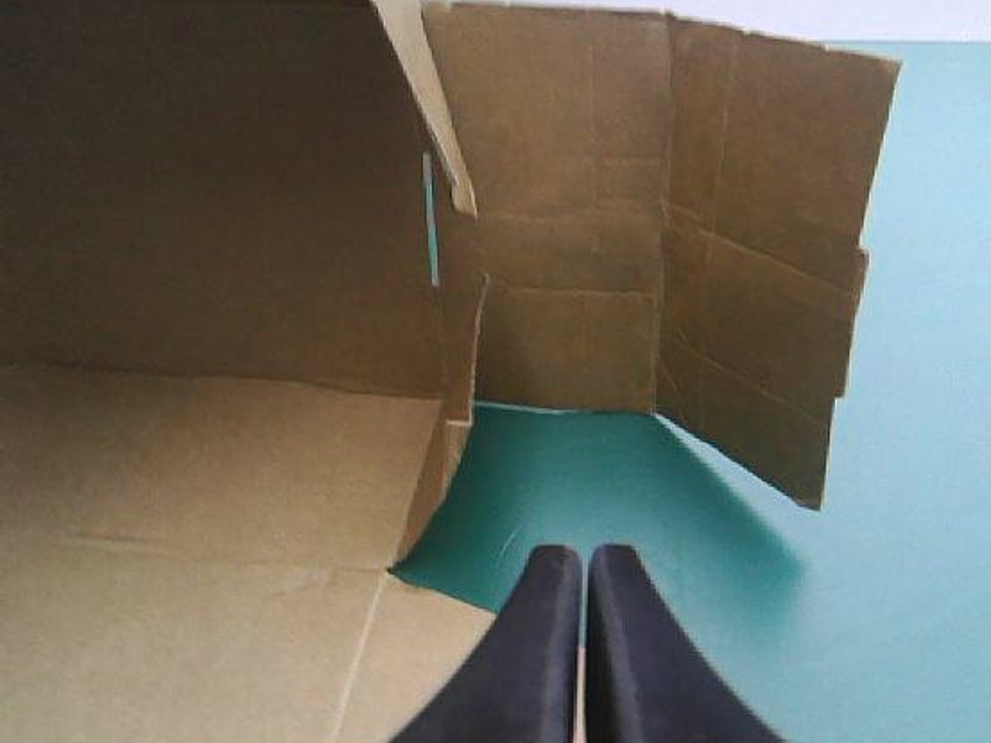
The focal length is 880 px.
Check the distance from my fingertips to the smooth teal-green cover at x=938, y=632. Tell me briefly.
Approximately 26.5 cm.
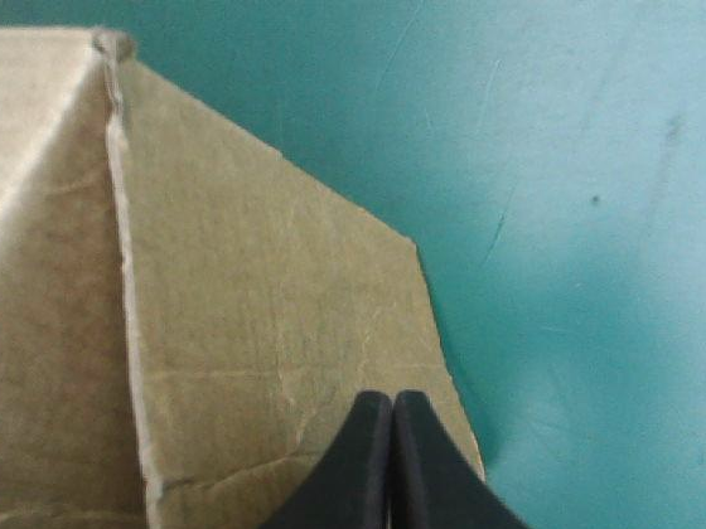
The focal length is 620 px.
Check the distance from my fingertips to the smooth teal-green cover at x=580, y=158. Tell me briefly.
Approximately 16.4 cm.
